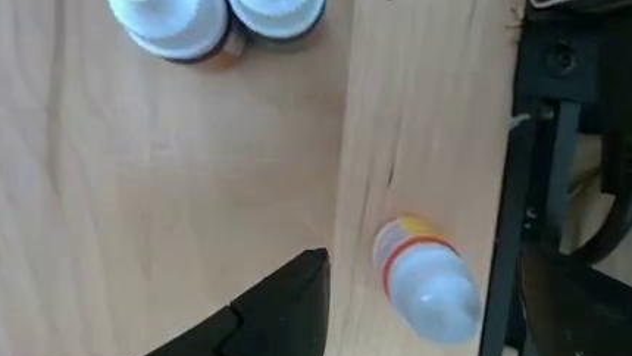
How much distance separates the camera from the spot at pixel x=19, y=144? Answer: 4.8 inches
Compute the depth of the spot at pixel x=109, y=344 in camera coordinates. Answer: 5.1 inches
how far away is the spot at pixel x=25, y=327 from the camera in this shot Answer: 5.0 inches
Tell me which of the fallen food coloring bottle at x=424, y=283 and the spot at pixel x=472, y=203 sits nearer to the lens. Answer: the fallen food coloring bottle at x=424, y=283
